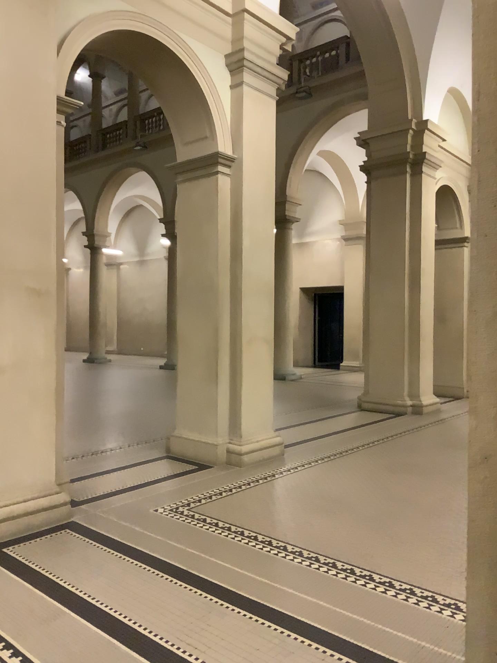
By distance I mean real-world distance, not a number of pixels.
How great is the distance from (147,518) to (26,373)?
1.38m

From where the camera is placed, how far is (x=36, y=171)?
3961mm

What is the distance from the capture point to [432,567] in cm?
328

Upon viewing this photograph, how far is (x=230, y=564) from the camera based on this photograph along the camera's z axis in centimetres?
334

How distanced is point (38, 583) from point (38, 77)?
337 centimetres

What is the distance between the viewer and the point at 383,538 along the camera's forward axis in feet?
12.2

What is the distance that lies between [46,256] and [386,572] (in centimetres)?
307

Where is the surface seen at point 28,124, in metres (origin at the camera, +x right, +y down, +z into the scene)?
(-1.56, -1.42, 3.93)

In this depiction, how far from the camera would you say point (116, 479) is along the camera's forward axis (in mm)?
4949

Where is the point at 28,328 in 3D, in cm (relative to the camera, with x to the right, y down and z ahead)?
(-156, 3, 393)

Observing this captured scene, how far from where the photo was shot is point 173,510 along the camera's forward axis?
426 cm

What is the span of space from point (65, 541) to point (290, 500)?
1769 millimetres

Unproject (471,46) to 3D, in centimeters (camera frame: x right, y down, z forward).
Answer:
(65, -80, 160)

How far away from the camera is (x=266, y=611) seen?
281 cm

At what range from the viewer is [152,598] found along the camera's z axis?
2936 mm

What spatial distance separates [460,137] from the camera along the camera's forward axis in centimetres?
165
